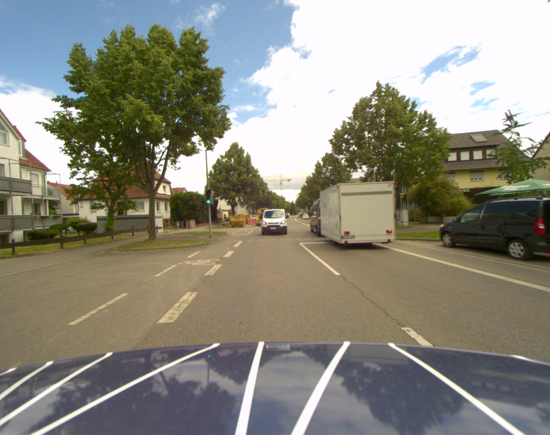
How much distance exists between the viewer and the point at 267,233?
21267 mm

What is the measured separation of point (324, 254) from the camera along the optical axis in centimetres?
1043

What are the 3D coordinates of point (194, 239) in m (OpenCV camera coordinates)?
(-5.62, 1.52, 17.19)

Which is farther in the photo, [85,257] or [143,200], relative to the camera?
[143,200]

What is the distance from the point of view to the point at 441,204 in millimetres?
21831

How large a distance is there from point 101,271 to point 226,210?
51.9 meters

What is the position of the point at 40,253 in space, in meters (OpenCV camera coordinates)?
(-11.15, 1.68, 11.40)

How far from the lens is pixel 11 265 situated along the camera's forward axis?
8896mm

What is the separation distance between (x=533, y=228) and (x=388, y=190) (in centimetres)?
397

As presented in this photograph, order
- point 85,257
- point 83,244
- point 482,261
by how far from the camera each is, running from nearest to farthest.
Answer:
point 482,261 → point 85,257 → point 83,244

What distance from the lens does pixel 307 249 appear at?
11.8 meters

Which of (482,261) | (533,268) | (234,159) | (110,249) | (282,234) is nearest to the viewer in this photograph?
(533,268)

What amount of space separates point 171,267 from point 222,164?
3646cm

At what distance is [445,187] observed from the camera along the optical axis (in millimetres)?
22229

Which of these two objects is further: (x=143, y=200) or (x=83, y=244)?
(x=143, y=200)

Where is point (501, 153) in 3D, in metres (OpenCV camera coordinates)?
(23.53, -6.65, 27.74)

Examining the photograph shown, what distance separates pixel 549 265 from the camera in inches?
300

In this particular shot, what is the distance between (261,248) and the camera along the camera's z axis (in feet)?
40.9

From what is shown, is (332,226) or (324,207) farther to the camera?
(324,207)

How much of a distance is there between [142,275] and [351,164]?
56.0 ft

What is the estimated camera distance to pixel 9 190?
1702 centimetres

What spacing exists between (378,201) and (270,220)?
1101 centimetres

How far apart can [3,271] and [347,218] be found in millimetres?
12201
